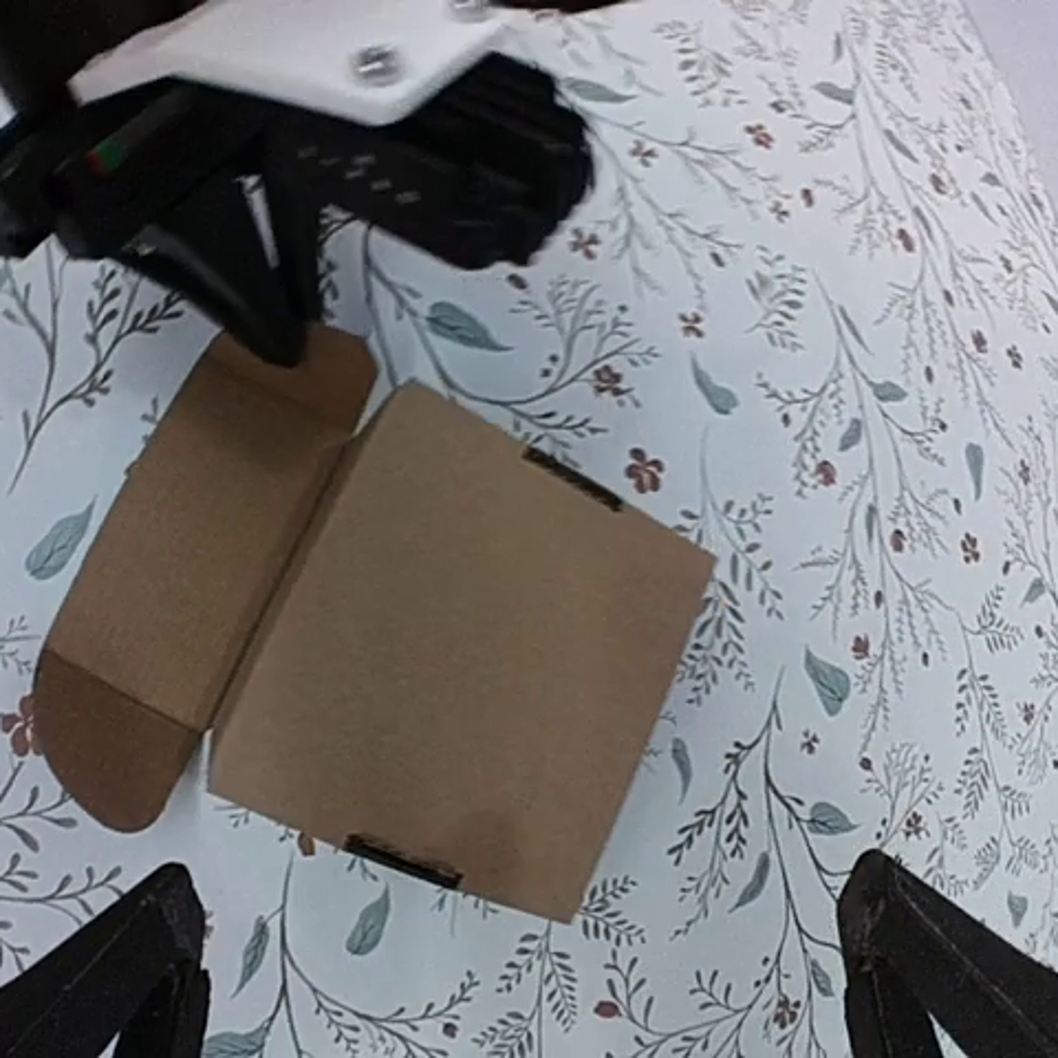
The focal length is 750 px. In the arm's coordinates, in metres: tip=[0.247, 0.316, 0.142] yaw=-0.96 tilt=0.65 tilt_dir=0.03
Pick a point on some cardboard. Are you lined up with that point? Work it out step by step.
Cardboard: at (424, 629)
Where the gripper would land, going straight down: (387, 786)
Gap right in the image ≈ 0.011 m
Gap up in the image ≈ 0.036 m
Image right, in the arm's axes = (cos(yaw), sin(yaw)) = (cos(-0.96), sin(-0.96)) = (0.574, -0.819)
Image up, in the arm's axes = (-sin(yaw), cos(yaw)) = (0.819, 0.574)
Move = gap right * image right + gap up * image up = 0.011 * (0.574, -0.819) + 0.036 * (0.819, 0.574) = (0.036, 0.012) m
New position = tip + move = (0.247, 0.316) + (0.036, 0.012) = (0.283, 0.328) m
Length of the move = sqrt(0.036^2 + 0.012^2) = 0.038 m
Lined up (within 0.02 m)? 0.038 >= 0.02, so no
